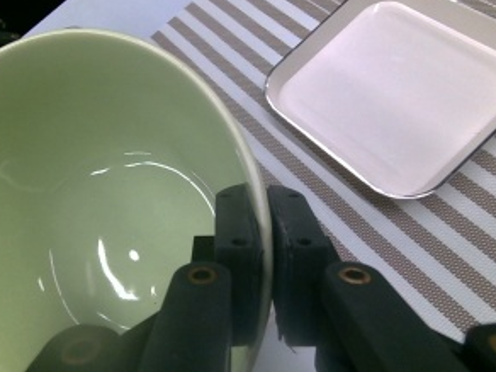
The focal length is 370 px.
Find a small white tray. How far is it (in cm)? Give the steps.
Pixel: (411, 73)
Endpoints: (329, 153), (475, 12)
Apparent span = √((475 - 329)² + (153 - 12)²) = 203 px
True span ≈ 14.8 cm
Depth = focal length · true span / apparent span = 370 · 14.8 / 203 = 27.0 cm
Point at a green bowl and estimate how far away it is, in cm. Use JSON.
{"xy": [73, 152], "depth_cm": 13.7}
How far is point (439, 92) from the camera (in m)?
0.268
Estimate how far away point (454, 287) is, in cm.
22.5
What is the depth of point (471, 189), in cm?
24.2
